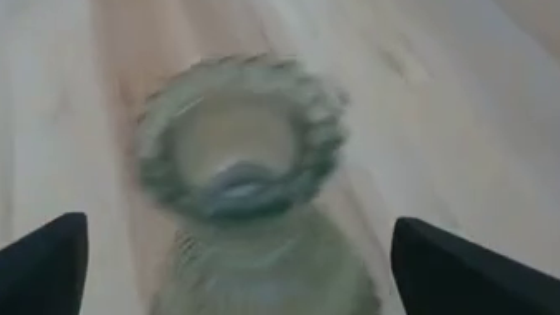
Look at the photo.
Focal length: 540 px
Tell which is farther away: point (193, 2) or point (24, 138).

point (193, 2)

please estimate depth for point (388, 108)
Report lengths in millimetres. Number only.

218

Find the real distance, not the image one, between point (537, 159) and point (237, 19). Report lengths in millimetres. Number only.

138

